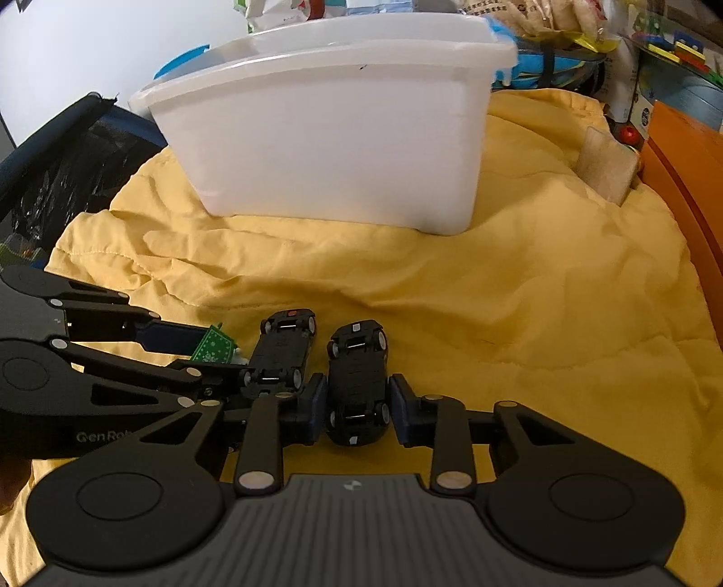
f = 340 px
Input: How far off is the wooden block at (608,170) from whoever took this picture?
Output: The camera is 22.9 cm from the wooden block at (608,170).
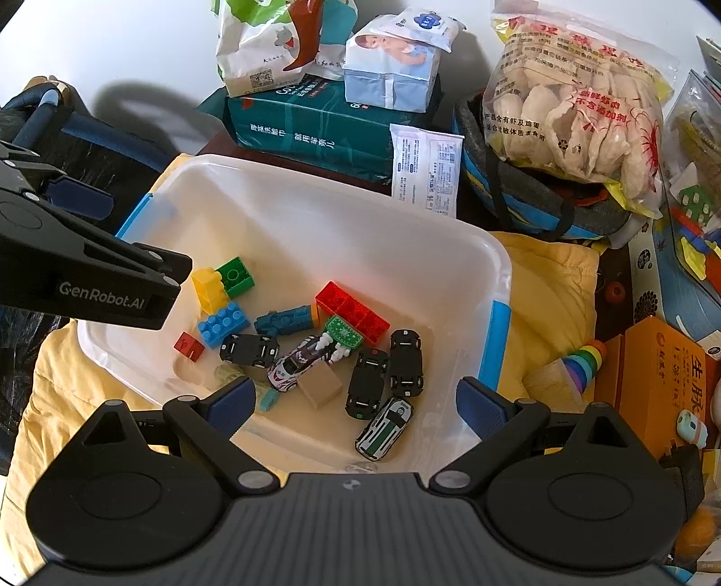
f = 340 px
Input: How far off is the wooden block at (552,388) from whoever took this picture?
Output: The camera is 28.1 cm from the wooden block at (552,388).
